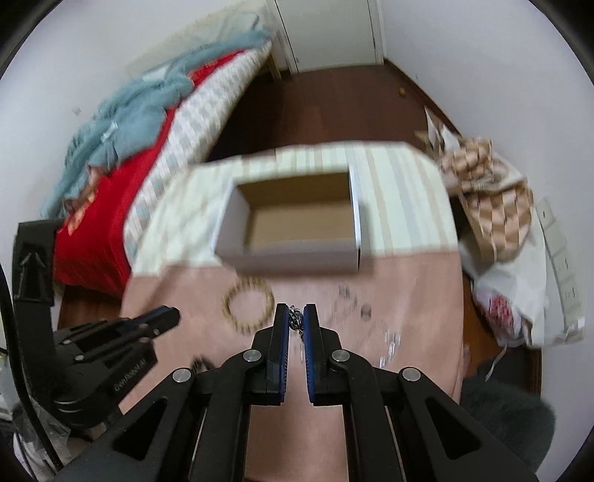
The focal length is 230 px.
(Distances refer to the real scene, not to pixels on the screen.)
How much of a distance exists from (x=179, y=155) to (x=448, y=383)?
2.478 feet

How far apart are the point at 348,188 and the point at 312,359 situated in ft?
0.925

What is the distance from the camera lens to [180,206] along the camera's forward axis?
17.25 inches

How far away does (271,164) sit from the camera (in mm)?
421

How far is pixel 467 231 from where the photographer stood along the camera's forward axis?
580mm

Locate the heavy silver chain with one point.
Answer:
(296, 318)

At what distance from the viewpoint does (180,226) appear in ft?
1.328

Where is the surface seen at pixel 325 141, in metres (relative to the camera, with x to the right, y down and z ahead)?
(0.157, -0.583, 1.099)

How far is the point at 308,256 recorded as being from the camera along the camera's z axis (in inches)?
10.45

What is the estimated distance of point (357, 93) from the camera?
129.0 cm

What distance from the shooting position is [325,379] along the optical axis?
0.068 meters

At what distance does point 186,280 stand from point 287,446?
0.294 meters

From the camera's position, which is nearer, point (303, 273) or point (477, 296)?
point (303, 273)

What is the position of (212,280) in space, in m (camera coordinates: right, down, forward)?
(-0.128, 0.045, 0.337)

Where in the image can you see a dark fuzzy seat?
(509, 419)

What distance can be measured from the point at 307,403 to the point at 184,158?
2.072ft

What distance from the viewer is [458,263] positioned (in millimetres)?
258

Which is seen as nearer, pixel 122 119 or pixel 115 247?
pixel 115 247
